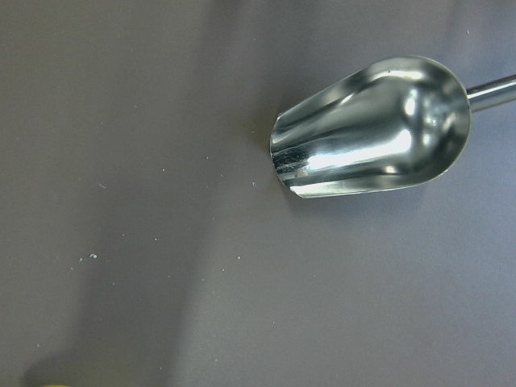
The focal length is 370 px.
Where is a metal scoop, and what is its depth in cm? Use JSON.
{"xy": [371, 129], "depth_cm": 29.1}
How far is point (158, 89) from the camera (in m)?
0.31
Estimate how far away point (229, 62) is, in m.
0.31
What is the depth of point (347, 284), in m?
0.32
